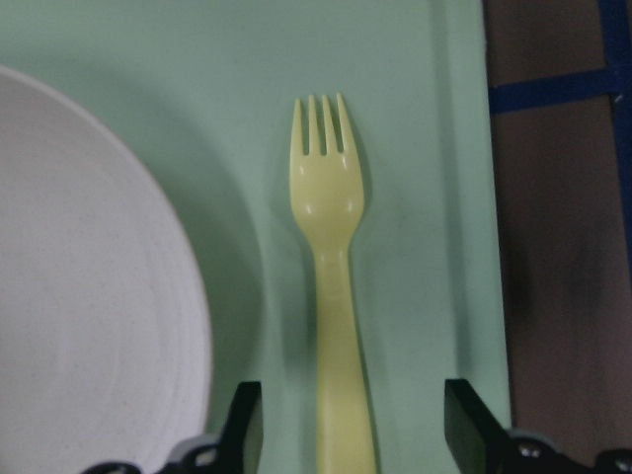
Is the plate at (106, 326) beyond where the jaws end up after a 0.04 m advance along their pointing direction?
No.

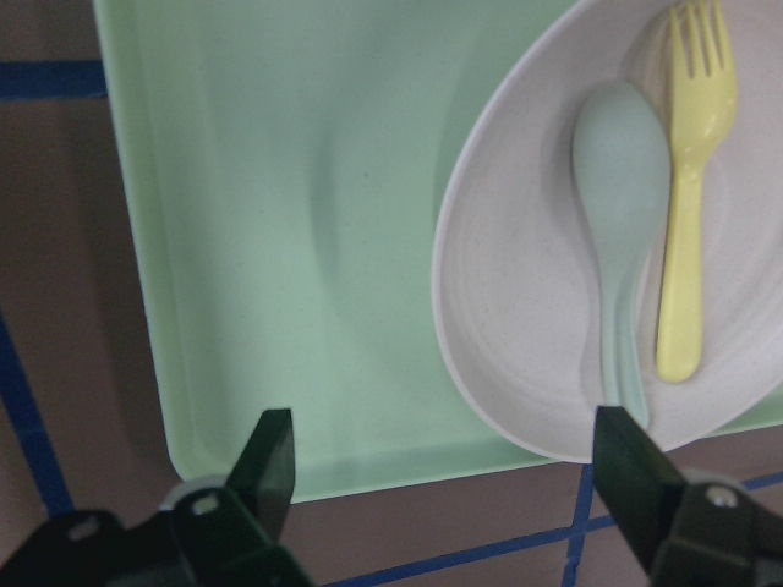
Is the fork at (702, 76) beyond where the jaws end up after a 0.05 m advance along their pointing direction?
Yes.

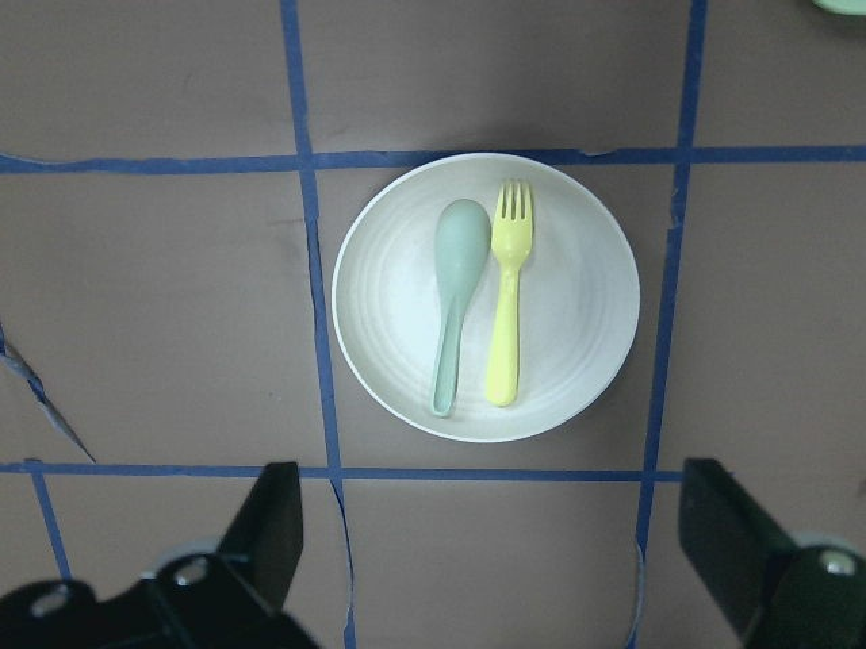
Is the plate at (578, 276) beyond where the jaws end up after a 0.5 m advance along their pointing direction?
No.

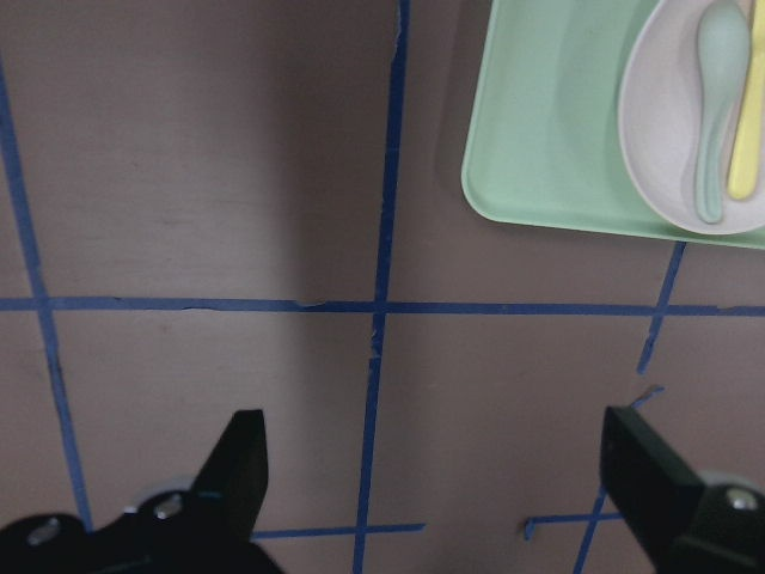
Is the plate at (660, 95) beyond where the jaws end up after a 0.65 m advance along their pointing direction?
No.

